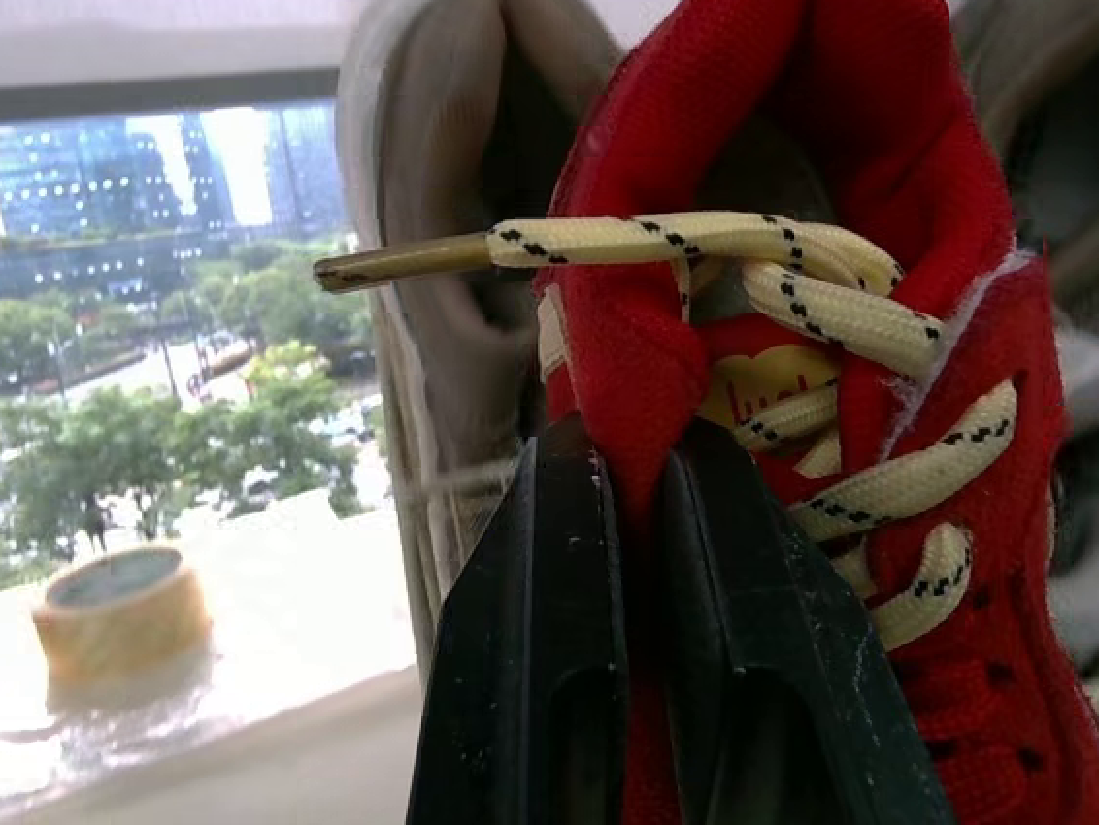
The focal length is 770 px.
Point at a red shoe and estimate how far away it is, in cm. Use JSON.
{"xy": [810, 30], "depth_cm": 8.7}
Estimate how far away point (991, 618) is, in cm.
8.8
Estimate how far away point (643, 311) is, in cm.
8.2
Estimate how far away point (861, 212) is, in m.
0.100
